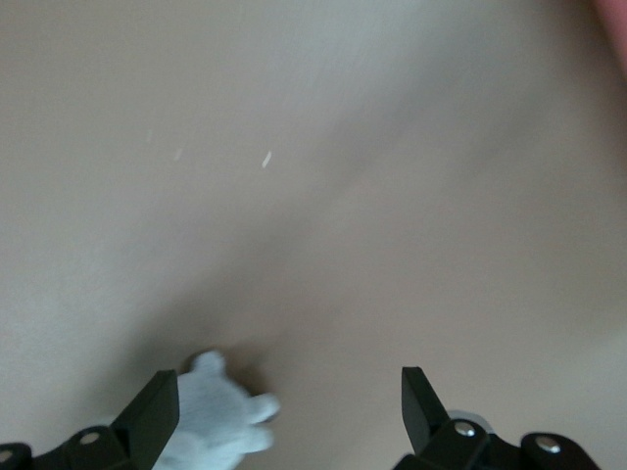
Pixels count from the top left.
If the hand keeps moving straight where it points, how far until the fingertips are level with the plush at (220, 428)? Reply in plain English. In the gripper's forward direction, the gap from the tips to the plush at (220, 428) measures 10 cm.
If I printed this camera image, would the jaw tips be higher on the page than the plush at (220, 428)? Yes.
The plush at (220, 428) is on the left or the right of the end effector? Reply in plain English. In the photo, the plush at (220, 428) is found to the left of the gripper.
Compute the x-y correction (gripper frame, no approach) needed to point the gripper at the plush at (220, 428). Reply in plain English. Aligning the claw with the plush at (220, 428) in the tool frame takes 6 cm left and 9 cm down.
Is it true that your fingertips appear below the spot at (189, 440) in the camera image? No.
